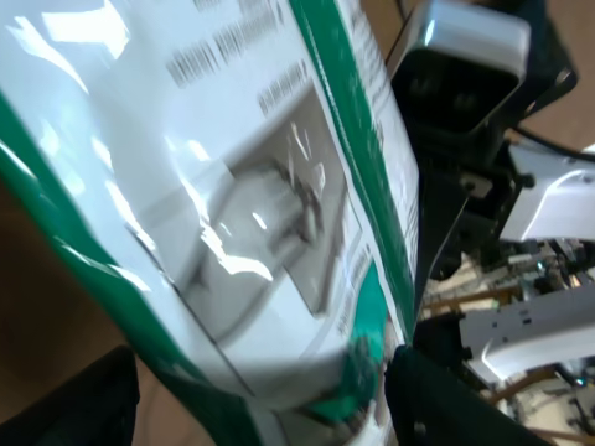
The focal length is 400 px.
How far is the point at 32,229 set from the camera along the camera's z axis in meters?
0.323

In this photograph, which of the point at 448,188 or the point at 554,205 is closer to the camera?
the point at 448,188

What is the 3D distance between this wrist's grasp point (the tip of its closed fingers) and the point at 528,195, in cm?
25.2

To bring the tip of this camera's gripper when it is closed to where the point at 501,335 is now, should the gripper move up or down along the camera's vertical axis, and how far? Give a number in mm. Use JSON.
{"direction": "down", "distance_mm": 81}

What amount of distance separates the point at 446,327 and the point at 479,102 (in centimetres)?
36.2

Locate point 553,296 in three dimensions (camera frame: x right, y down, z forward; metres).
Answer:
(0.252, 0.073, 0.420)

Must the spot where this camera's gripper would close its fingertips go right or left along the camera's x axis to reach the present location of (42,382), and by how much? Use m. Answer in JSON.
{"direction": "left", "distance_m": 0.180}

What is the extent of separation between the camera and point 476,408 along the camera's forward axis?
0.067 m

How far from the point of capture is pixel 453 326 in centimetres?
46.8

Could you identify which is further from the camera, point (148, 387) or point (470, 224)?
point (148, 387)

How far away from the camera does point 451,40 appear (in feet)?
0.473

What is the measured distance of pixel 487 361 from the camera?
432 mm

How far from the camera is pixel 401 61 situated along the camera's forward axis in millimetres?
155

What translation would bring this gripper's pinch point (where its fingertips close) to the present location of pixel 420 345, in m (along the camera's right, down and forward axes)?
(0.149, 0.106, 0.378)

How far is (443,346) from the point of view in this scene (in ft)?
1.506

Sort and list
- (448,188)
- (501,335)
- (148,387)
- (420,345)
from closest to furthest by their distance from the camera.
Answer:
(448,188) < (148,387) < (501,335) < (420,345)

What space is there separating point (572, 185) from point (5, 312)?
0.411 m

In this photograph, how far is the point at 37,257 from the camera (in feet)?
1.040

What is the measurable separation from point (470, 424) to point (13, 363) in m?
0.321

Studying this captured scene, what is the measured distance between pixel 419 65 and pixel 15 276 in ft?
1.052

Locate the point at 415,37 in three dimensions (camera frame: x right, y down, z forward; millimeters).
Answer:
(42, -66, 147)

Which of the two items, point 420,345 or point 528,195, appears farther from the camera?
point 420,345

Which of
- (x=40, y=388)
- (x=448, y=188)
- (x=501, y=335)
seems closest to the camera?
(x=448, y=188)

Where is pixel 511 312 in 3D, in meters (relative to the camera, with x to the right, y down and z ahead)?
(0.221, 0.094, 0.438)

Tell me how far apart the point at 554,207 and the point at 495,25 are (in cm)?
18.3

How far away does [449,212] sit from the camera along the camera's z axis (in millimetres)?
183

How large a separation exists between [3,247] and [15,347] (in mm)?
81
